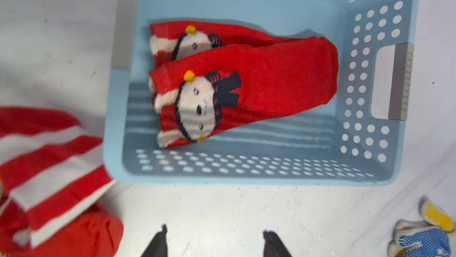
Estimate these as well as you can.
(1) How far is the Santa sock at (232, 86) from where the picture was taken? Answer in cm. Tell me briefly.
Solution: Estimated at 24.5cm.
(2) Could you tell me the width of the Santa sock at (232, 86)? Answer in cm. Tell me briefly.
Solution: It measures about 8.1cm.
